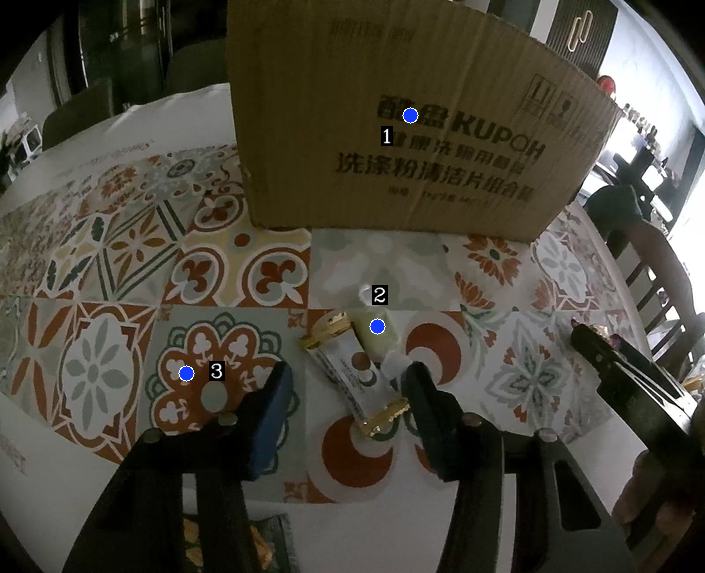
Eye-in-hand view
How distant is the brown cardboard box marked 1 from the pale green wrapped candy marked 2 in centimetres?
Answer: 10.5
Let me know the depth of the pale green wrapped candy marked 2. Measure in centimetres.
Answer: 13.4
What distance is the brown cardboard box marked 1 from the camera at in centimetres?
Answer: 10.2
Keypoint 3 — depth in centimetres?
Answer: 11.7
